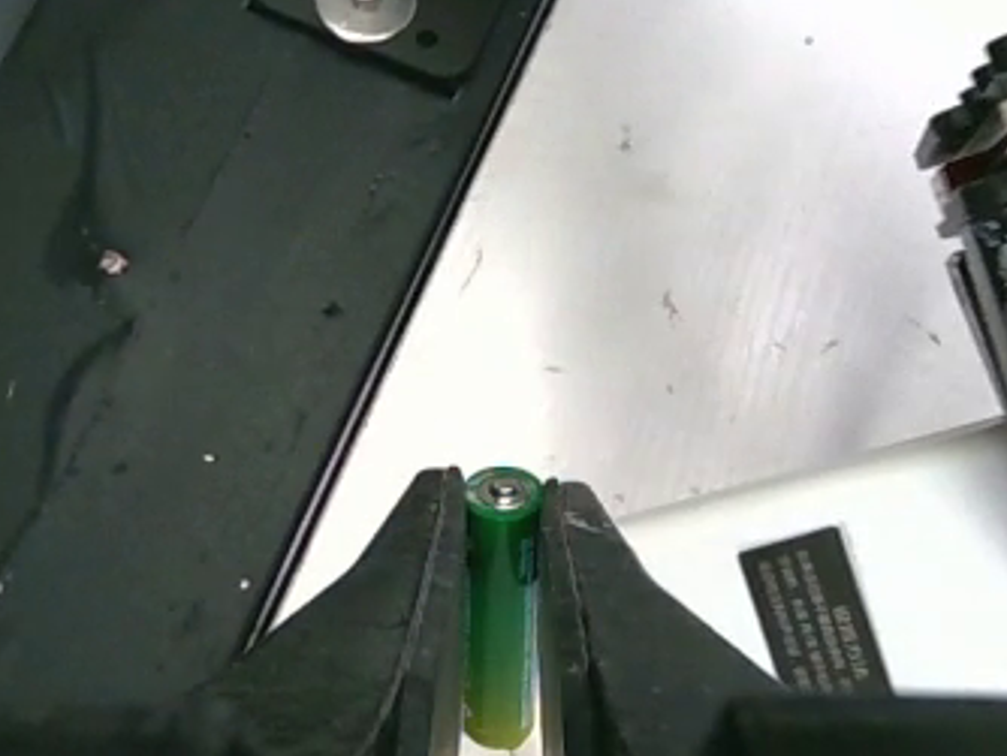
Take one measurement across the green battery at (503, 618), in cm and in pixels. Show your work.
Actual span ≈ 3.5 cm
Edges: (503, 468), (503, 748)
Span in the image = 748 - 468 = 280 px
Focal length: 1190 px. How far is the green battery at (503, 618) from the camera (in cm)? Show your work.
Depth = focal length · actual span / span in the image = 1190 · 3.5 / 280 = 14.9 cm
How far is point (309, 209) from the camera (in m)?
0.335
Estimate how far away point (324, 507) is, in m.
0.313
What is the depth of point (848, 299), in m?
0.347
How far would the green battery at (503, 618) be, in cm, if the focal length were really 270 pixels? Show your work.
Depth = focal length · actual span / span in the image = 270 · 3.5 / 280 = 3.4 cm
